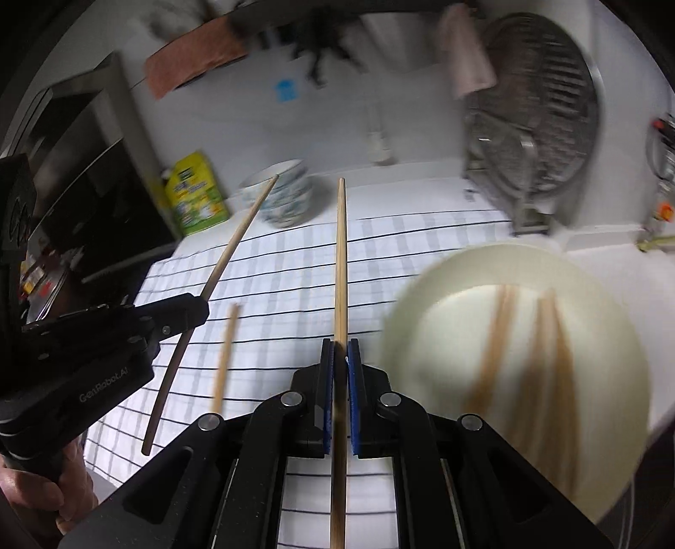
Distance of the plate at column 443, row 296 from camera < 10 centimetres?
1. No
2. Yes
1
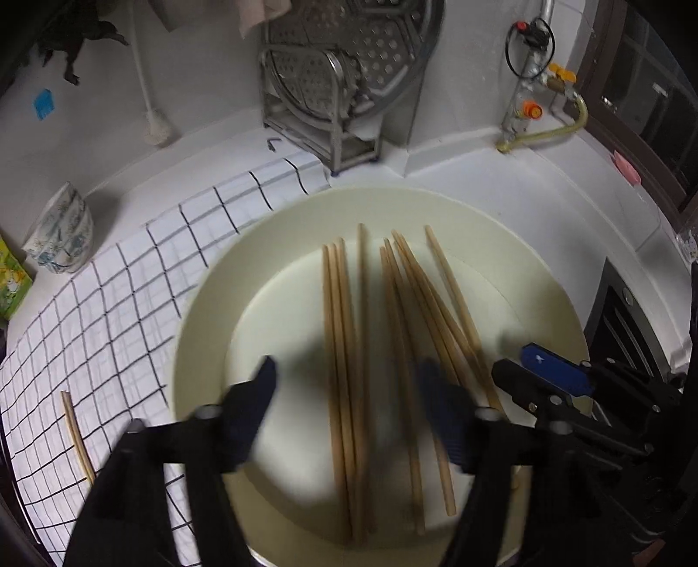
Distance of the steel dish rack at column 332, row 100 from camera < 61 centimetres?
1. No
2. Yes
2
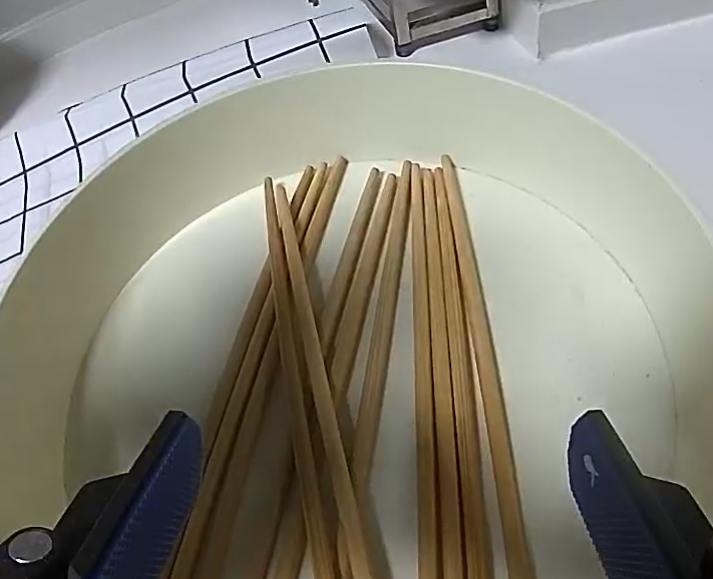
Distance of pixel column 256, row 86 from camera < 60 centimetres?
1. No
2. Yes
2
